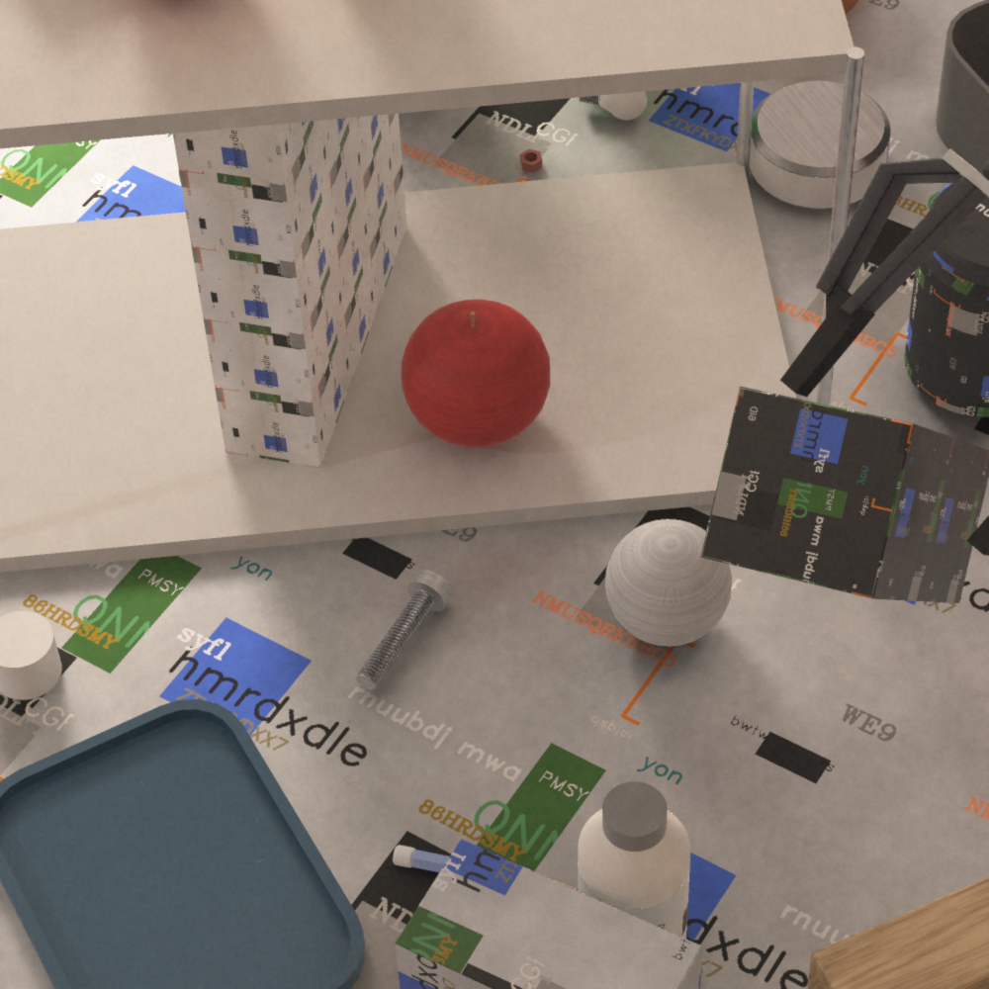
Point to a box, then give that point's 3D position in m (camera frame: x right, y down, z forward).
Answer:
(291, 269), at (-0.104, -0.116, 1.386)

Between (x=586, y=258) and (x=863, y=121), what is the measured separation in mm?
194

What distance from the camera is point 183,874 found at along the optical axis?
4.437ft

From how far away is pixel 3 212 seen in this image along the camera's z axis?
1.66 meters

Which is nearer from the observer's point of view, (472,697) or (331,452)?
(472,697)

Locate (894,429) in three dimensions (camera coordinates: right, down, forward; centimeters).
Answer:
(16.3, -2.6, 109.7)

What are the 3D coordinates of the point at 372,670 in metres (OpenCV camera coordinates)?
(-0.064, 0.092, 1.413)

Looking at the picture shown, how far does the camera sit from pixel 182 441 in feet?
5.00

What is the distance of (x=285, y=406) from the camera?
147.3cm

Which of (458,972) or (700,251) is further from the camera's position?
(700,251)

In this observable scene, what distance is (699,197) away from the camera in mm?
1635

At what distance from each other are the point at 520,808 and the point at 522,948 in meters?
0.15

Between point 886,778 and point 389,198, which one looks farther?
point 389,198

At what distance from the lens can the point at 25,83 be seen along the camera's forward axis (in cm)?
125.6

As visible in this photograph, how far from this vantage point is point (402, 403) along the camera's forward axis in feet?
5.04

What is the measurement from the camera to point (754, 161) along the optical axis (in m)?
1.65

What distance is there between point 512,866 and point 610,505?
0.954ft

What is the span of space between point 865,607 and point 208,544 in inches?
14.16

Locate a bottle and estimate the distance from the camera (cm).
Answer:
(637, 856), 124.6 cm
